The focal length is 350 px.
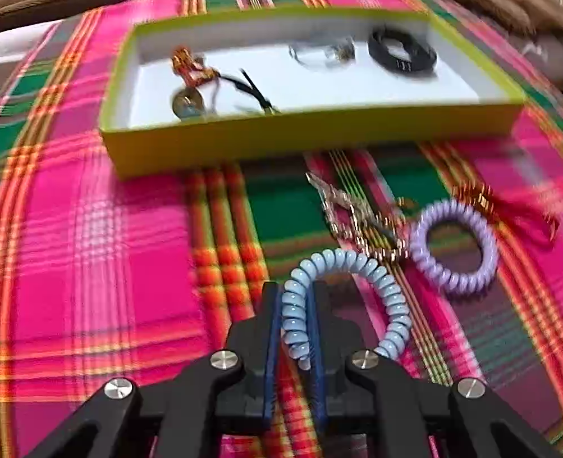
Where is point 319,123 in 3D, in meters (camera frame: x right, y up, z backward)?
(0.019, 0.054, -0.171)

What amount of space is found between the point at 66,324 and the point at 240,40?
0.811 ft

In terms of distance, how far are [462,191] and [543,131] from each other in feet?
0.491

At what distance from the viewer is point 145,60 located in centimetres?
24.4

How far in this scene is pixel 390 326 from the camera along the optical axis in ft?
0.414

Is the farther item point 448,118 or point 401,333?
point 448,118

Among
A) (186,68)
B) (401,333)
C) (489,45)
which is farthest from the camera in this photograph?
(489,45)

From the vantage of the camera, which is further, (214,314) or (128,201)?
(128,201)

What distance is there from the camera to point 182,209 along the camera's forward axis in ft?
0.546

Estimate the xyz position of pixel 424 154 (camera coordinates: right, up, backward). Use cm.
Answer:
(8.9, 4.5, -19.7)

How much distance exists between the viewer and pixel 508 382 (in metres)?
0.120

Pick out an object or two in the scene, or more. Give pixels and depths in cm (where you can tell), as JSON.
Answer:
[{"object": "blue coil bracelet", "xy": [353, 282]}, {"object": "plaid blanket", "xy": [73, 264], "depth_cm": 14.5}, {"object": "yellow tray", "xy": [309, 136], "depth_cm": 17.9}]

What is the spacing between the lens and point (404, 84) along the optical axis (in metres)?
0.240

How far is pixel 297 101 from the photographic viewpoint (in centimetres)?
21.7

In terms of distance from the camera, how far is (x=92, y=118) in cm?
20.6

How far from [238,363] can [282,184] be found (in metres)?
0.117

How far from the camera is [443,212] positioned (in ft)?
0.545

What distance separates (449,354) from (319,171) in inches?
4.52
